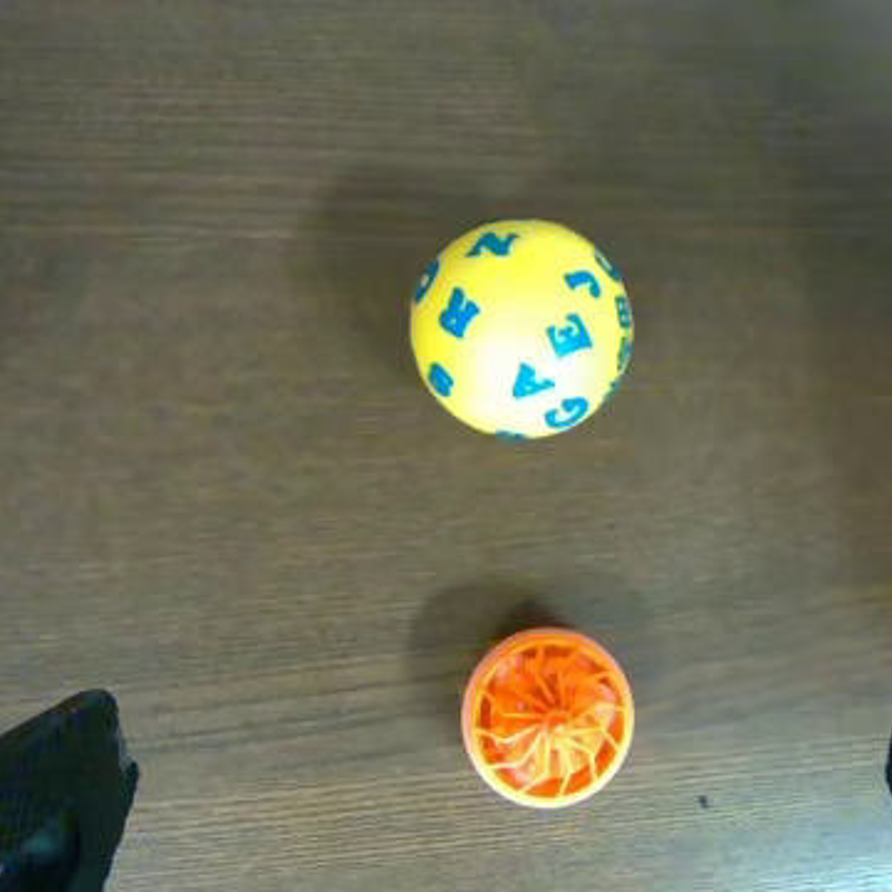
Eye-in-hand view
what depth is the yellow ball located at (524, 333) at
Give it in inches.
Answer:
The depth is 8.5 in.
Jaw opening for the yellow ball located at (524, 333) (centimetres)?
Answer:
6.3 cm, roughly.
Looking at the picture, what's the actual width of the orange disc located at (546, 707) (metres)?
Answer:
0.052 m wide.
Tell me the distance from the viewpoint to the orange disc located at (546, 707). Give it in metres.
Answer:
Looks like 0.236 m.
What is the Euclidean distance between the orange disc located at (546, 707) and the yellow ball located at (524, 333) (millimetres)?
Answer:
109 mm or so.
